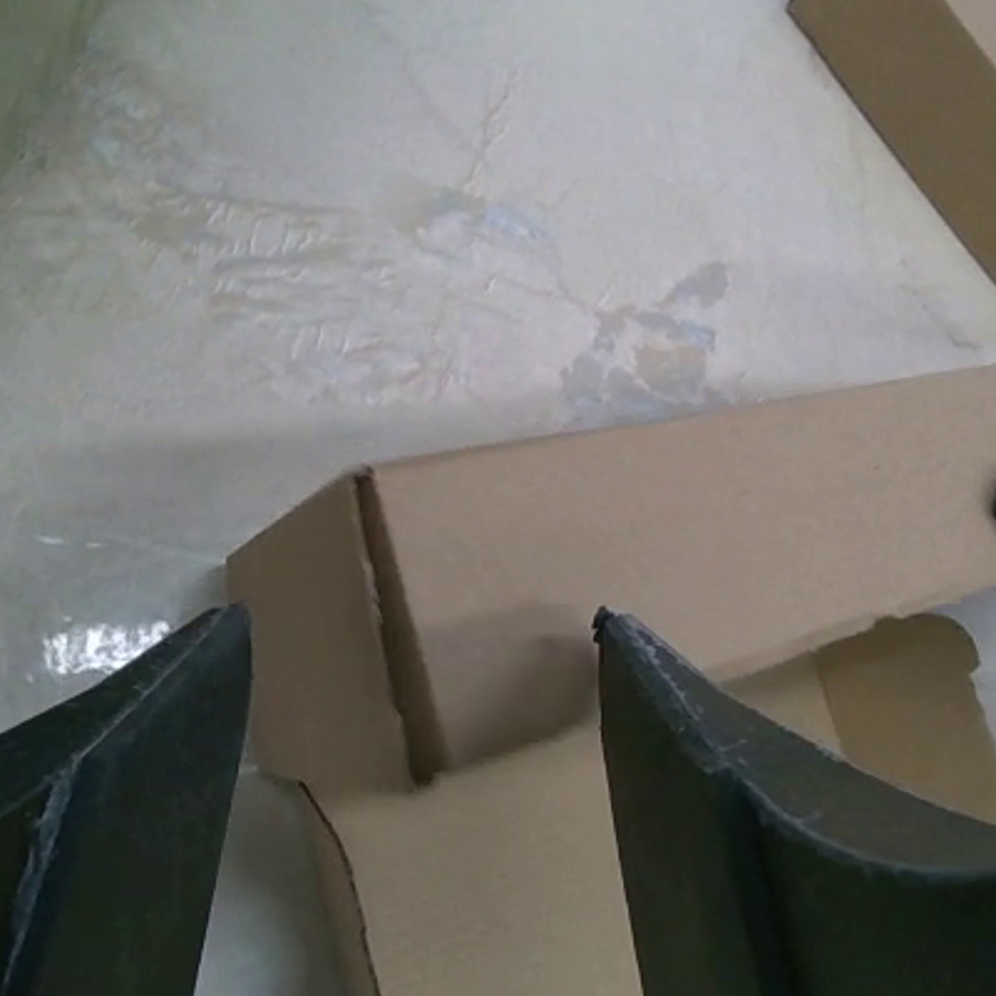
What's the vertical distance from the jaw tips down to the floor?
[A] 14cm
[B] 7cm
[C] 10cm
[C] 10cm

